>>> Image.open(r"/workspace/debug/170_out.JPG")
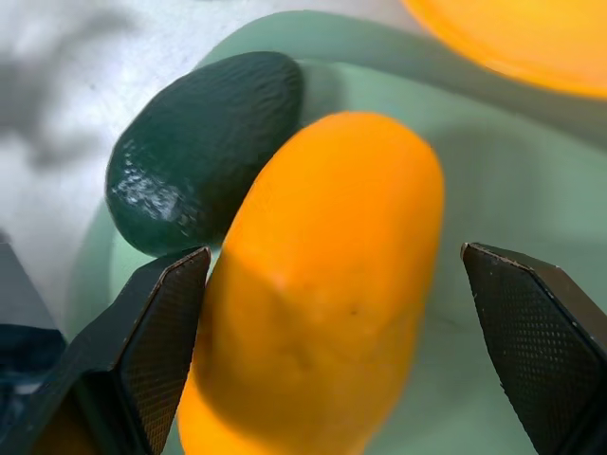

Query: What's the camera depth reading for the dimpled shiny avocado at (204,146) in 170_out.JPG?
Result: Somewhere near 11 centimetres.
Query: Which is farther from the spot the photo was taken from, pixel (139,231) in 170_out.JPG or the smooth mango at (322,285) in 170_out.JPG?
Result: Probably pixel (139,231) in 170_out.JPG.
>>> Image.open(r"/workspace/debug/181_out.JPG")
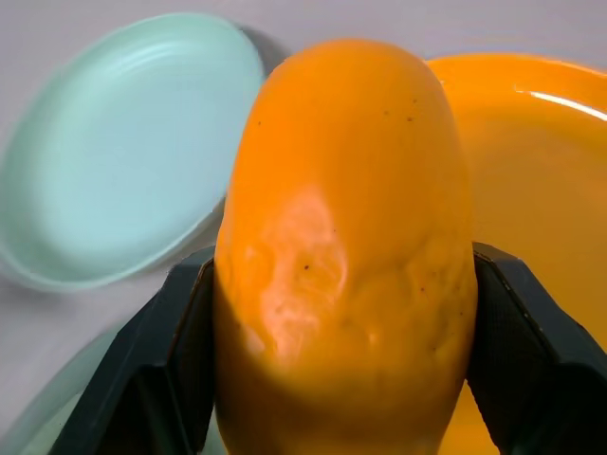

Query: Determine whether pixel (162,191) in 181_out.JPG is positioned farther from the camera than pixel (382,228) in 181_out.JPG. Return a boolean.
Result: True
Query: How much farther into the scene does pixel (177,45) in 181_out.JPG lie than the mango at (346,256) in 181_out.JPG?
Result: Something like 20 centimetres.
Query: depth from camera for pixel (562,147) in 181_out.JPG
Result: Maybe 17 centimetres.
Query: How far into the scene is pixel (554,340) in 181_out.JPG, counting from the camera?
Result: 6 centimetres from the camera.
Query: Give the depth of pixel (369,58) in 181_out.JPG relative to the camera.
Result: The camera is 7 centimetres from pixel (369,58) in 181_out.JPG.
